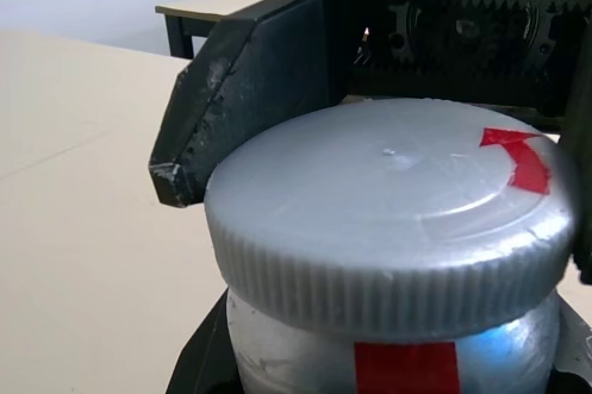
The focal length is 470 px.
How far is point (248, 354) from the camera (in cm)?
7.6
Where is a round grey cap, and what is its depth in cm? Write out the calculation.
Location: (382, 219)
Edges: (207, 219), (577, 219)
Span in pixels = 577 - 207 = 370 px
Actual span: about 5.3 cm
Depth = focal length * actual span / span in pixels = 470 * 5.3 / 370 = 6.7 cm
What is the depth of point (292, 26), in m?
0.107
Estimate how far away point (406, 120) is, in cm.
9.0
